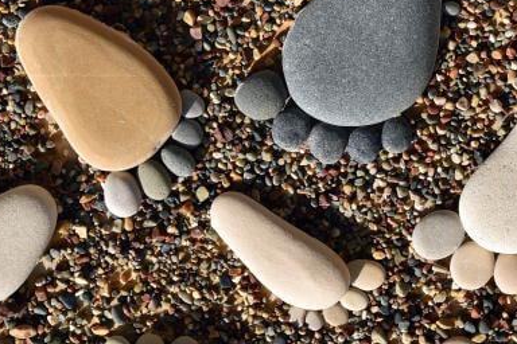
depth reading for the tan orange stone seen at (98, 86)	65.4 cm
the large gray stone seen at (368, 38) z-depth	64.9 cm
depth reading for the surface at (299, 7)	66.6 cm
the surface at (265, 194) depth value	67.5 cm
range to the surface at (357, 148)	66.2 cm
the surface at (67, 153) ↔ the tan orange stone seen at (98, 86) distance	4.8 cm
the surface at (67, 153) z-depth	67.7 cm
